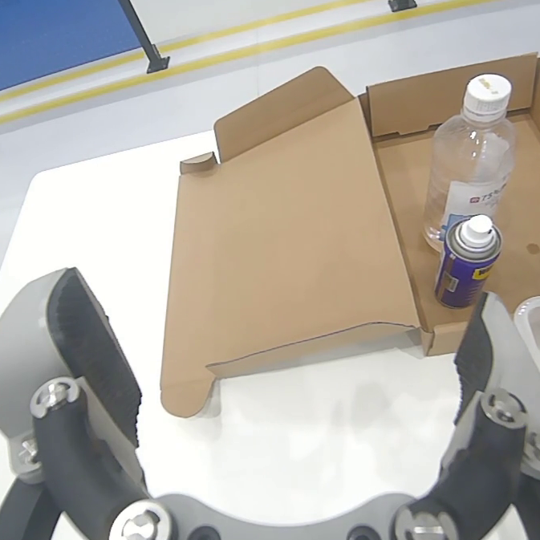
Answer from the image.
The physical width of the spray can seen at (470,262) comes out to 3.9 cm.
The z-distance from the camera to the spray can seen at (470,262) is 30.8 cm.
